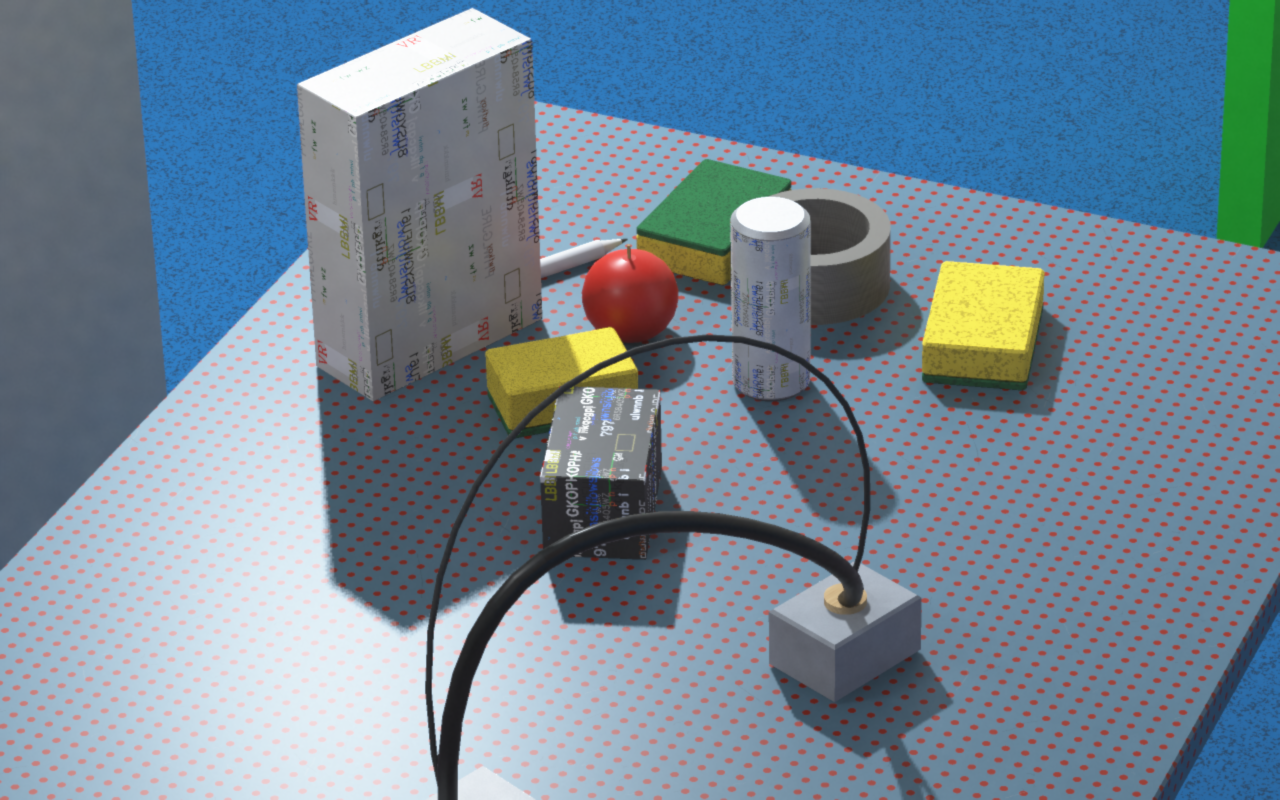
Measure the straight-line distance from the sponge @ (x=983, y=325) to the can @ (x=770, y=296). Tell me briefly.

Straight line: 0.16 meters.

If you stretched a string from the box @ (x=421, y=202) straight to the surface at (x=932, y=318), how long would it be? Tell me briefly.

Around 0.36 meters, point to point.

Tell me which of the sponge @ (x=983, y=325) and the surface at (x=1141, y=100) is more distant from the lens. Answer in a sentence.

It would be the surface at (x=1141, y=100).

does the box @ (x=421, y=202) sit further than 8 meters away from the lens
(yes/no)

No

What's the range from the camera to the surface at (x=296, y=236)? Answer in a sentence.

It's 4.71 meters away.

